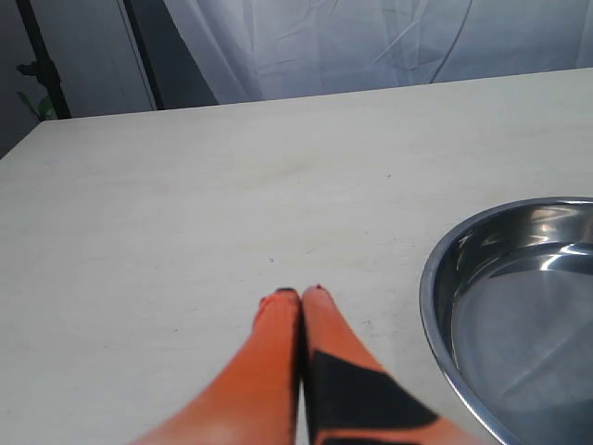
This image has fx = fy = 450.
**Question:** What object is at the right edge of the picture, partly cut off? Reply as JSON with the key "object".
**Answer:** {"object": "metal bowl"}

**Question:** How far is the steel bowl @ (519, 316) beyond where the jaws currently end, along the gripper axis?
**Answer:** ~17.8 centimetres

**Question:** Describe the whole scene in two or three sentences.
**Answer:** A pale, light-coloured tabletop fills most of the view, with a shiny metal bowl partly cut off by the right edge. Blurry orange-red and black gripper fingers reach in from the bottom. Behind the table there is a greyish sheet-like backdrop and a dark pole at the upper left.

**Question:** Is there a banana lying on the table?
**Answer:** No, there is no banana on the table.

